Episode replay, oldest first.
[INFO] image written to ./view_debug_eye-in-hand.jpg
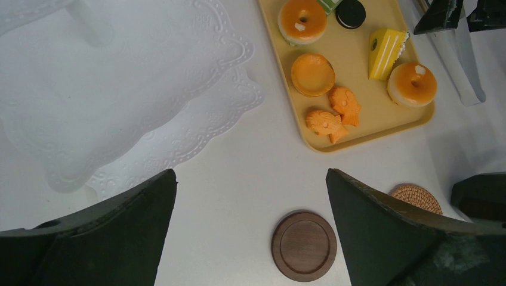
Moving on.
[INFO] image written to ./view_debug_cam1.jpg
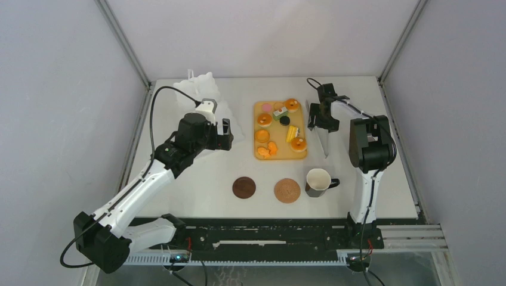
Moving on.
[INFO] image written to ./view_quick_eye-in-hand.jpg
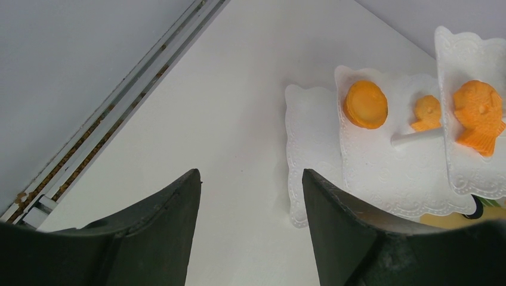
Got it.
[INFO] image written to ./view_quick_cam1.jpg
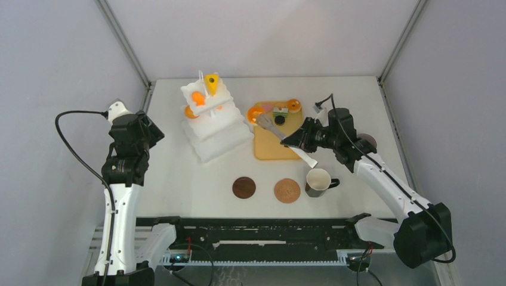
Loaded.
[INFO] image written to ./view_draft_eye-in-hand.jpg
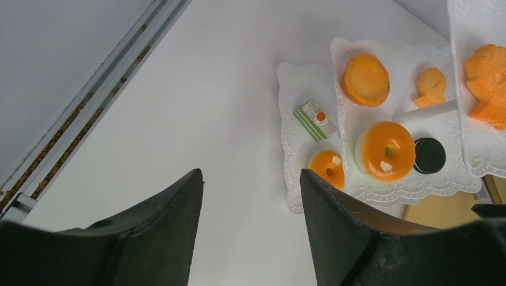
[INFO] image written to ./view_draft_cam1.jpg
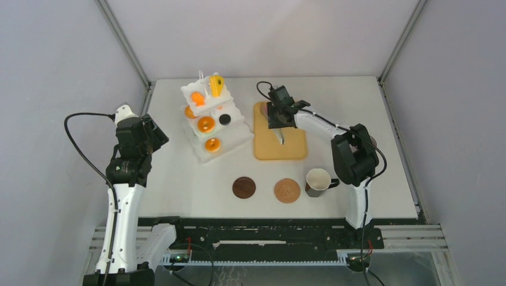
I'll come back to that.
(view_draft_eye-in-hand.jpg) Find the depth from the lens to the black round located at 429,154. About 12.4 in.
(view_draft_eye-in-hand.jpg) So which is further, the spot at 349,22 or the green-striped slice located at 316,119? The spot at 349,22.
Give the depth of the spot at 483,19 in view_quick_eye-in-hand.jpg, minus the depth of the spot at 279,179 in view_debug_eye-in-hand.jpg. 4.6 in.
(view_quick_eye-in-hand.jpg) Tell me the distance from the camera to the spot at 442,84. About 8.4 in.
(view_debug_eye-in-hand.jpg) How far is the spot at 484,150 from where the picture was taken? About 16.0 in.
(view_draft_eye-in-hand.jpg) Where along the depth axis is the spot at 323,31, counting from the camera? About 18.9 in.
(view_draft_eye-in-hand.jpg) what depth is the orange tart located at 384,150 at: About 11.0 in.
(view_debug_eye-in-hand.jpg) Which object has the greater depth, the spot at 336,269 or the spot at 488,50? The spot at 488,50.
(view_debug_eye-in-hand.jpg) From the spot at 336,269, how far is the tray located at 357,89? About 10.3 in.
